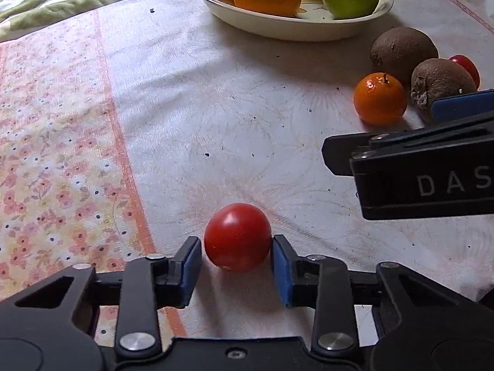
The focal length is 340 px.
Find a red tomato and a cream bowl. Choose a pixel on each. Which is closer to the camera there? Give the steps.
Red tomato: at (238, 237), depth ~ 13.9 cm
Cream bowl: at (265, 23), depth ~ 24.2 cm
Comparison: 13.9 < 24.2
Answer: red tomato
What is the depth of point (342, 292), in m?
0.081
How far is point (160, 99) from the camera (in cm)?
23.2
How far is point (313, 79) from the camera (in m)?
0.245
